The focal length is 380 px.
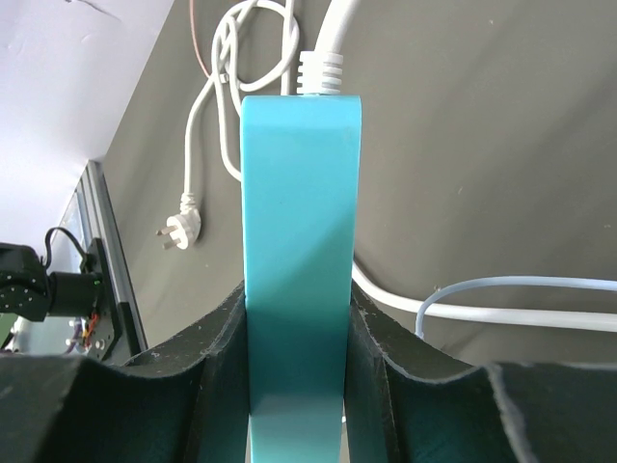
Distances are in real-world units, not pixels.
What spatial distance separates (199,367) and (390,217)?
192 mm

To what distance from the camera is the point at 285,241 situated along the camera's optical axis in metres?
0.102

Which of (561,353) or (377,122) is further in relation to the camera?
(377,122)

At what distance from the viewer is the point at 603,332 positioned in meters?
0.158

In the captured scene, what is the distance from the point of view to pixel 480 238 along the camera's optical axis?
0.200 meters

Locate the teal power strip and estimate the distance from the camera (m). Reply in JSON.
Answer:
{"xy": [299, 193], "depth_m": 0.099}

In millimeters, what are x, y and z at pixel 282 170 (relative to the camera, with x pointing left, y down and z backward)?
(7, -16, -97)

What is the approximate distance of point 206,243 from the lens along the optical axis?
386 mm

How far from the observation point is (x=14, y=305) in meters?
0.461

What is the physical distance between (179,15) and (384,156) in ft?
1.492

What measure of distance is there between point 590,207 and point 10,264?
22.46 inches

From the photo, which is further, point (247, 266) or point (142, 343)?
point (142, 343)

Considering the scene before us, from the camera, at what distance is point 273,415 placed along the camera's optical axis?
0.390 feet

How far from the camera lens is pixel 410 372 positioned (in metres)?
0.061

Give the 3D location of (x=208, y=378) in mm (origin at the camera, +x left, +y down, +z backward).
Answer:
(18, 26, -67)

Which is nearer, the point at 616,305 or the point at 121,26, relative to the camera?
the point at 616,305

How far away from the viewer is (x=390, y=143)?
0.819 feet
